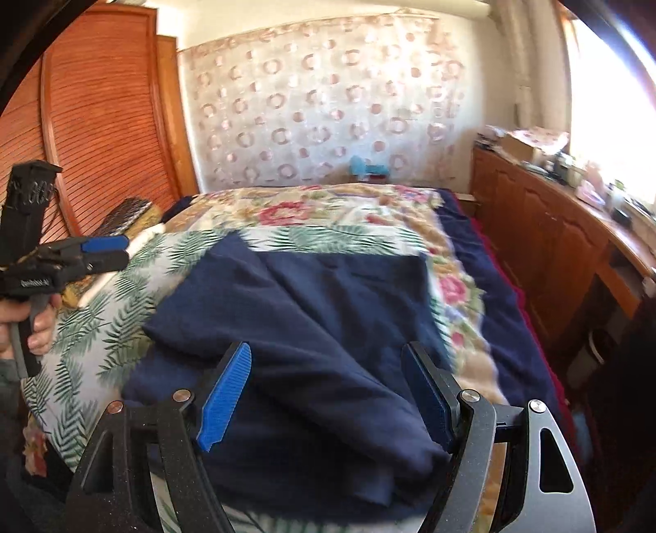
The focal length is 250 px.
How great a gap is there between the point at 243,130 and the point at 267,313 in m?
2.088

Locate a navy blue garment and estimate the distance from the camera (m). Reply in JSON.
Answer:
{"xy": [312, 328], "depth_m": 0.196}

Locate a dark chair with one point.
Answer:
(615, 349)

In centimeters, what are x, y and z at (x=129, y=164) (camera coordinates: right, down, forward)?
(-90.8, -53.6, 81.7)

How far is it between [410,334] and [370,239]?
0.204 meters

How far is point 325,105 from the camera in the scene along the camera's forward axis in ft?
5.184

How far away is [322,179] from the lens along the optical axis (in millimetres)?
1956

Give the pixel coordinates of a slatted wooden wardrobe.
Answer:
(94,131)

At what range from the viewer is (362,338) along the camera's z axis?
0.206 metres

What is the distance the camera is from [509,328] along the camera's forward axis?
1.649ft

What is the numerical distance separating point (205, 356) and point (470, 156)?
2161 millimetres

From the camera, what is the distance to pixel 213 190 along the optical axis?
2.121m

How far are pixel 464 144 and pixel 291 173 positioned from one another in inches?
55.98

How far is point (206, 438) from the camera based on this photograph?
5.9 cm

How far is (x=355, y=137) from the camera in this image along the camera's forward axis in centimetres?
171.8

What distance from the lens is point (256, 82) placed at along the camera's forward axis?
1482 mm

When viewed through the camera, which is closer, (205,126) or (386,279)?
(386,279)

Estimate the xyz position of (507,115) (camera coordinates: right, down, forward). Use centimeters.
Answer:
(144.2, -132.4, 131.8)

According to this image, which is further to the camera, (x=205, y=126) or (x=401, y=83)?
(x=205, y=126)

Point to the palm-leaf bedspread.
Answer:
(107, 328)

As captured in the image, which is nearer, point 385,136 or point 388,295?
point 388,295
